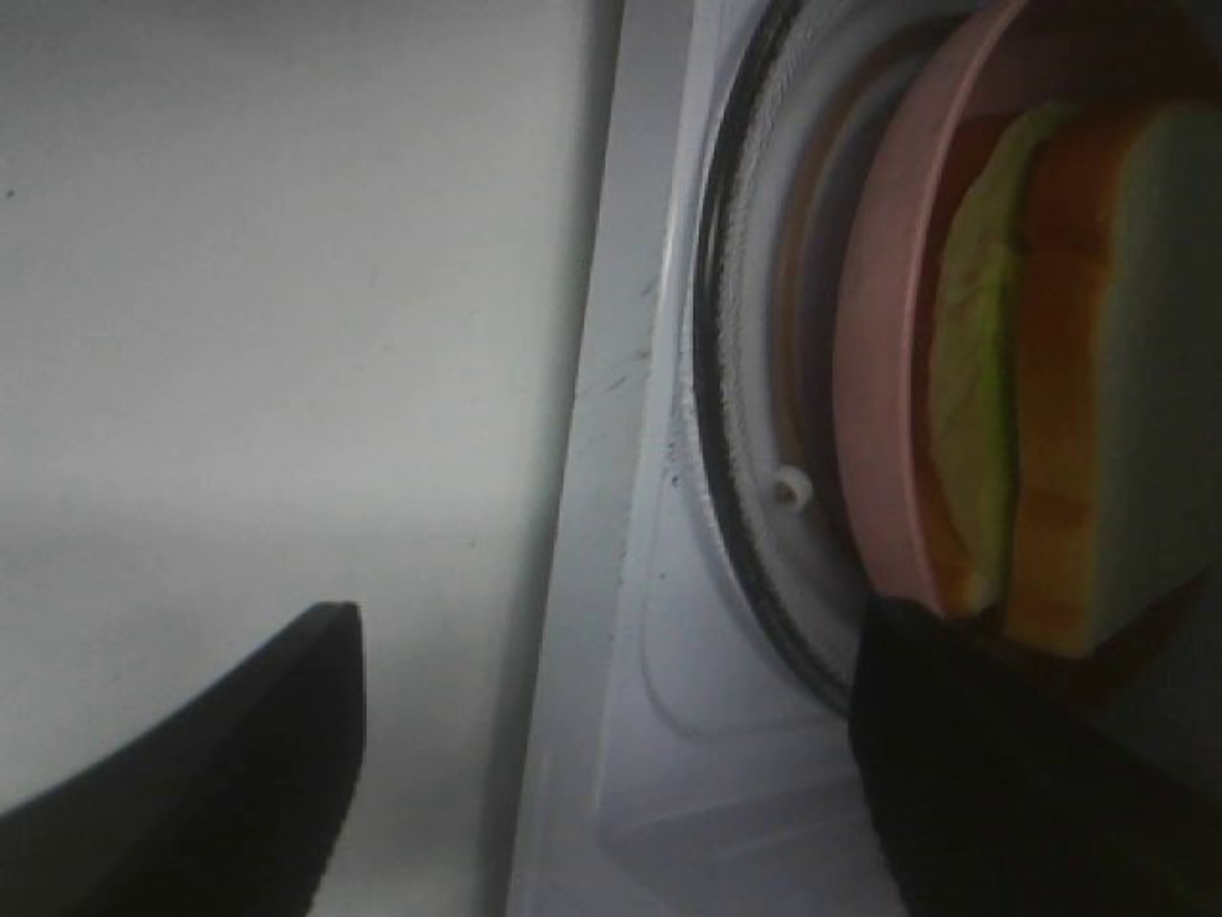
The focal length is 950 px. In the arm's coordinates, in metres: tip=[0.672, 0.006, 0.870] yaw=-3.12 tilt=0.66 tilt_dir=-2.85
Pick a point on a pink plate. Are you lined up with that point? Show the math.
Pink plate: at (1020, 56)
Going straight down, the gripper lands at: (271, 469)
Gap right in the picture ~ 0.190 m
Gap up in the picture ~ 0.102 m
Picture right, in the arm's axes = (cos(yaw), sin(yaw)) = (cos(-3.12), sin(-3.12)) = (-1.000, -0.022)
Picture up, in the arm's axes = (-sin(yaw), cos(yaw)) = (0.022, -1.000)
Move = gap right * picture right + gap up * picture up = 0.190 * (-1.000, -0.022) + 0.102 * (0.022, -1.000) = (-0.188, -0.106) m
Target = tip + move = (0.672, 0.006) + (-0.188, -0.106) = (0.484, -0.100) m
Distance to move = sqrt((-0.188)**2 + (-0.106)**2) = 0.216 m
Lined up (within 0.02 m)? 0.216 >= 0.02, so no
